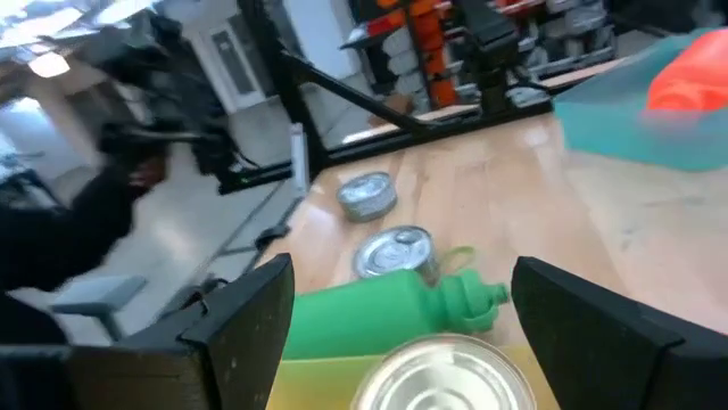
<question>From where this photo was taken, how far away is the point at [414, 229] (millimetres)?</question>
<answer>395 millimetres or so.</answer>
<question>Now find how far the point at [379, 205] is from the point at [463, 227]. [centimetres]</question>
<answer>Roughly 12.9 centimetres.</answer>
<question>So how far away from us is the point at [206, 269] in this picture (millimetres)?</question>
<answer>The depth is 2420 millimetres.</answer>
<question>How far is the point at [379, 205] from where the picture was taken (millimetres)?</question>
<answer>About 508 millimetres.</answer>
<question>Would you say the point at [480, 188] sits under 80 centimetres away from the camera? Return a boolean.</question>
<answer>true</answer>
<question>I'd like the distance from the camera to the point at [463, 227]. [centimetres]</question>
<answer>It's about 42.3 centimetres away.</answer>
